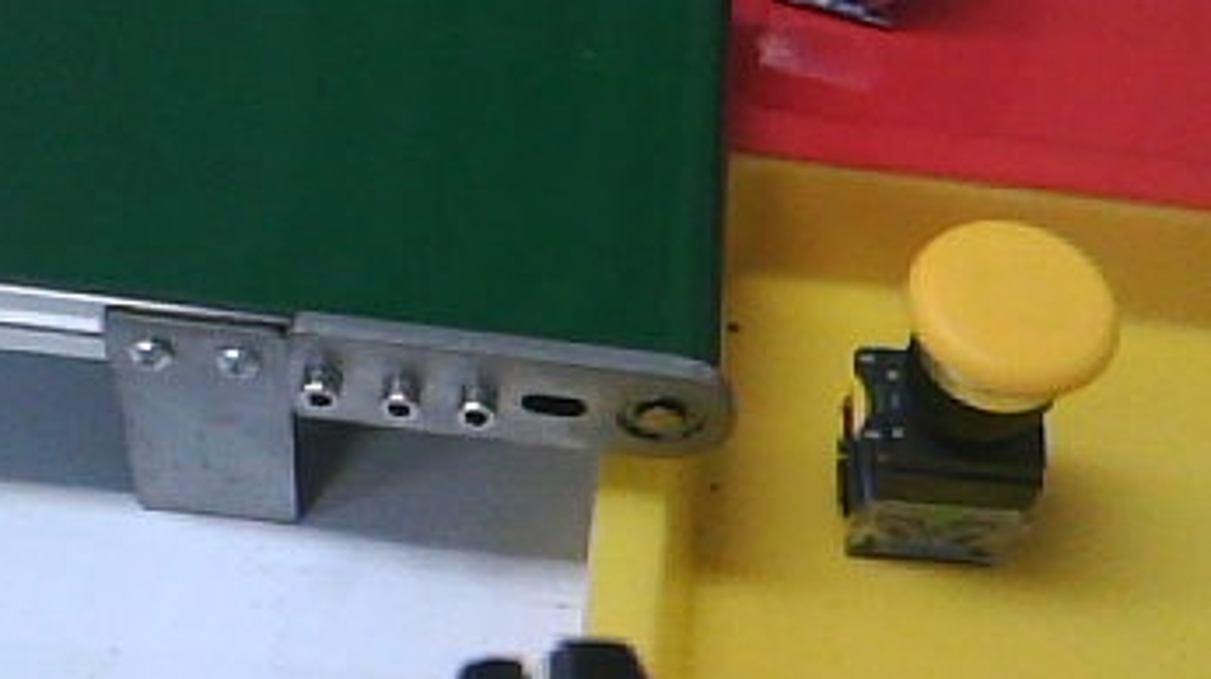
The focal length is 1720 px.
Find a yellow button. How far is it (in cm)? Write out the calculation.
Location: (1013, 313)
Opposite edges: (970, 227), (1054, 396)
Apparent span = sqrt((1054 - 970)^2 + (396 - 227)^2) = 189 px
True span ≈ 3.6 cm
Depth = focal length * true span / apparent span = 1720 * 3.6 / 189 = 32.8 cm
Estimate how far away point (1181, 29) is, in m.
0.463
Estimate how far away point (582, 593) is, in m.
0.356
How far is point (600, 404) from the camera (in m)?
0.311
